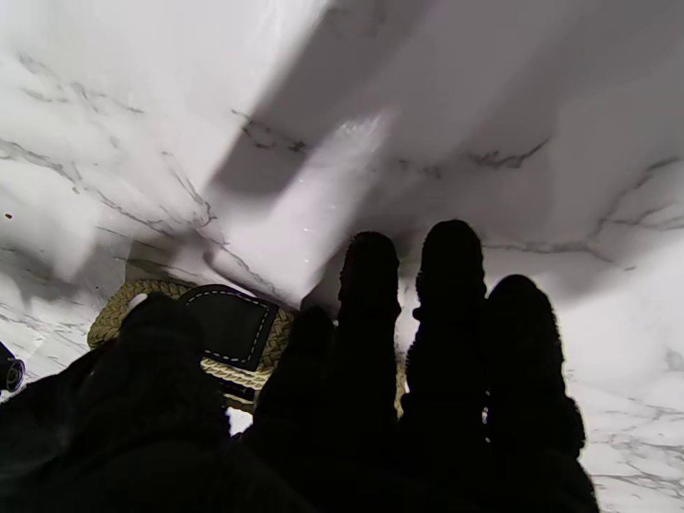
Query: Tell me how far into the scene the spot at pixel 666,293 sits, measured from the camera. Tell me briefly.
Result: It's 11.6 centimeters away.
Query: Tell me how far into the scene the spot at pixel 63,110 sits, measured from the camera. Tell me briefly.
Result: It's 12.3 centimeters away.
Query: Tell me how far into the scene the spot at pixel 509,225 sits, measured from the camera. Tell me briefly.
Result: It's 11.2 centimeters away.
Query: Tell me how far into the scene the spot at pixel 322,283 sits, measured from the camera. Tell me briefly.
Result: It's 15.6 centimeters away.
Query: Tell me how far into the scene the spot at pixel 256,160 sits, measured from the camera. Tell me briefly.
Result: It's 11.8 centimeters away.
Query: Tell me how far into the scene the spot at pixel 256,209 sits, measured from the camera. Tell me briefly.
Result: It's 13.4 centimeters away.
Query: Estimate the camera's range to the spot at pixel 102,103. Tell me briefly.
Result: I'd estimate 11.7 centimeters.
